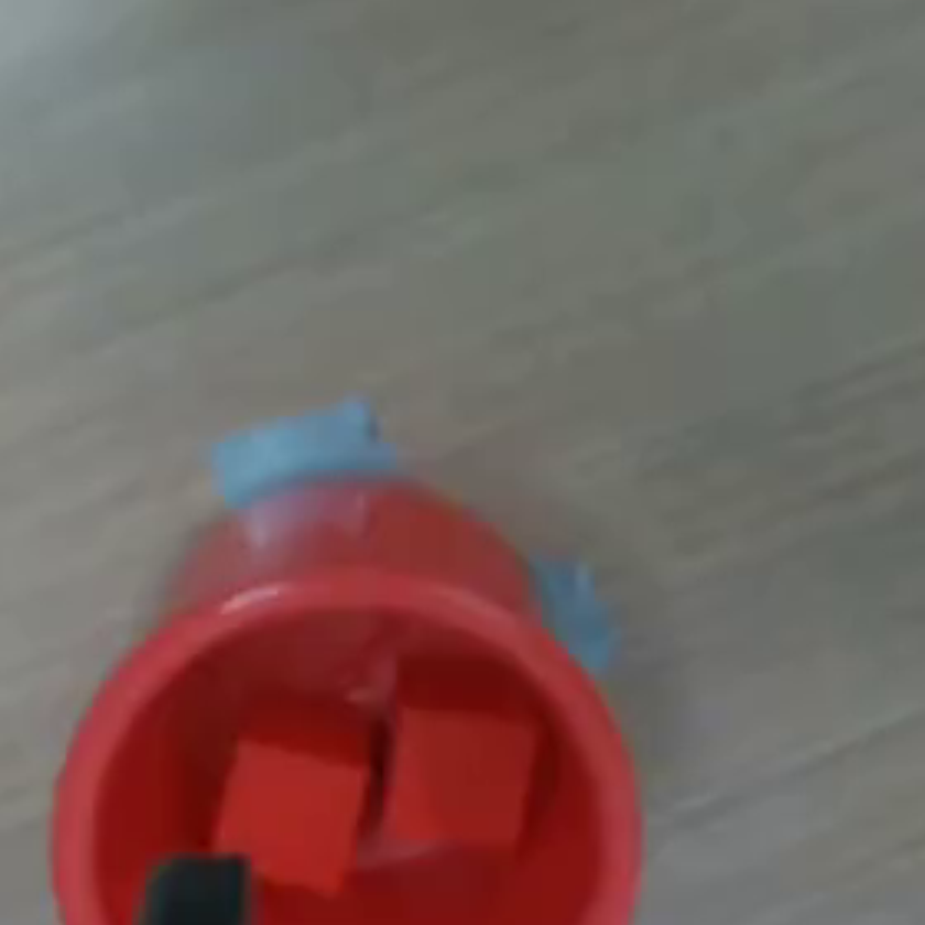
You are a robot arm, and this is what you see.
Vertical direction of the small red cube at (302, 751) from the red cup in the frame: down
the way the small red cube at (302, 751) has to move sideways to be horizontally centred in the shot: right.
